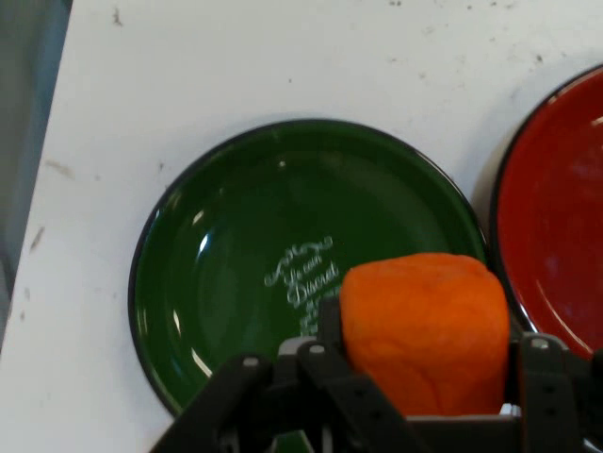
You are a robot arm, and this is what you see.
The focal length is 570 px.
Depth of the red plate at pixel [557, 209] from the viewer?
14.7 in.

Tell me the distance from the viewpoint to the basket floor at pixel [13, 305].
No basket floor in view.

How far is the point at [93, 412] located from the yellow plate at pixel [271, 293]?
No yellow plate visible.

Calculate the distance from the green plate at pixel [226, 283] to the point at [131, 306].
2.4 in.

